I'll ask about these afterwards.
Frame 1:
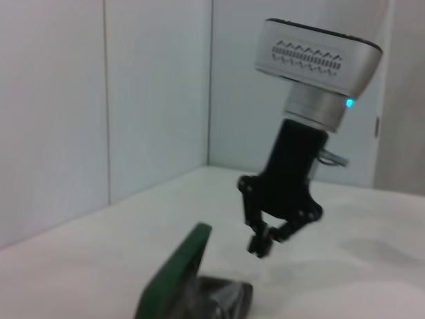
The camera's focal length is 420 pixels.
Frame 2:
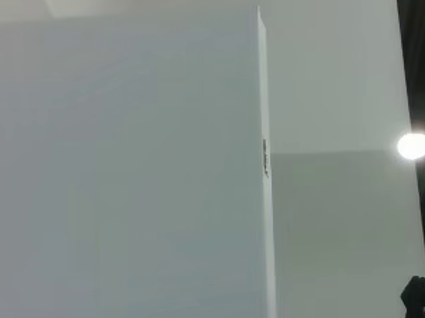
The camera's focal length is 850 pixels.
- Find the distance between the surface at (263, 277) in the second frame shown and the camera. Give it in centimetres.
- 86.0 centimetres
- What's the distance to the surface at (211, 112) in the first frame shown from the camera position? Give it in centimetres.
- 101.2 centimetres
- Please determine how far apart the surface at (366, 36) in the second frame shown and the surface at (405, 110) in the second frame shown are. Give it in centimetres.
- 22.7 centimetres
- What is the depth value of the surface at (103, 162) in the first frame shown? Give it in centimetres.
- 69.5 centimetres
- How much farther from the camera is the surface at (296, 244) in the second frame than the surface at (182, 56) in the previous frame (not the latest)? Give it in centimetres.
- 105.6 centimetres
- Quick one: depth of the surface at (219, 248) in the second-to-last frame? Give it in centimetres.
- 57.9 centimetres
